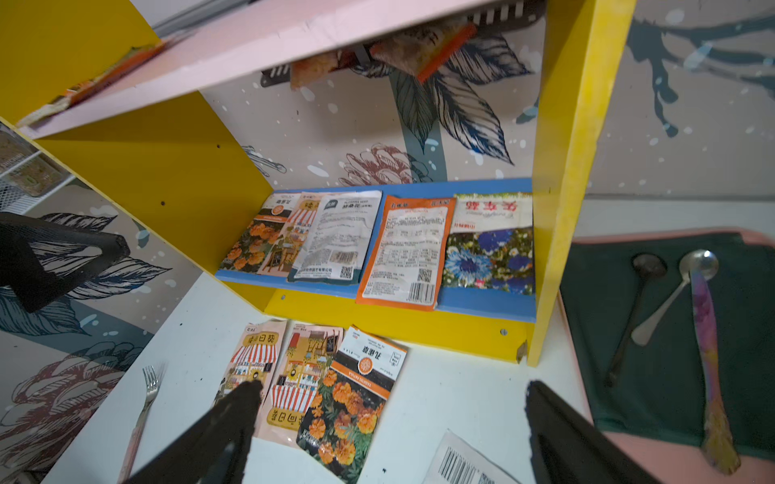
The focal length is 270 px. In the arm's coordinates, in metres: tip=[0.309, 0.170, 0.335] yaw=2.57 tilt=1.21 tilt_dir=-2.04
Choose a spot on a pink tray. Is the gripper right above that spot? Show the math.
Pink tray: pixel (671, 457)
Where the gripper would land: (463, 471)
Offset right in the picture ≈ 0.215 m
Offset up in the picture ≈ 0.008 m
Picture right, in the arm's axes = (cos(yaw), sin(yaw)) = (cos(2.57), sin(2.57)) = (-0.841, 0.541)
Picture up, in the arm's axes = (-sin(yaw), cos(yaw)) = (-0.541, -0.841)
Move = offset right × picture right + offset up × picture up = 0.215 × (-0.841, 0.541) + 0.008 × (-0.541, -0.841) = (-0.185, 0.110) m
Goal = tip + move = (0.309, 0.170) + (-0.185, 0.110) = (0.124, 0.280) m
Distance to move = √((-0.185)² + 0.110²) = 0.215 m
Lined up (within 0.02 m)? 0.215 ≥ 0.02, so no
